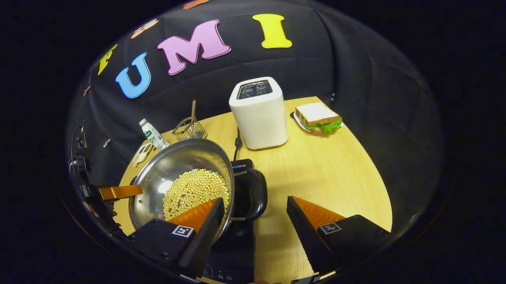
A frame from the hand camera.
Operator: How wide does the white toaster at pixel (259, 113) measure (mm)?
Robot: Around 117 mm across.
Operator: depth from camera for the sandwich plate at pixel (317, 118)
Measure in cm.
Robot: I'd say 30.4 cm.
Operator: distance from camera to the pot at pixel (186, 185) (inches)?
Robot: Maybe 9.8 in.
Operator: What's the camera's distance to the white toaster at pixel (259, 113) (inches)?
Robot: It's 10.5 in away.
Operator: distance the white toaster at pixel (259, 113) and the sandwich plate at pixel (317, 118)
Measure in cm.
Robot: It's about 16.5 cm.
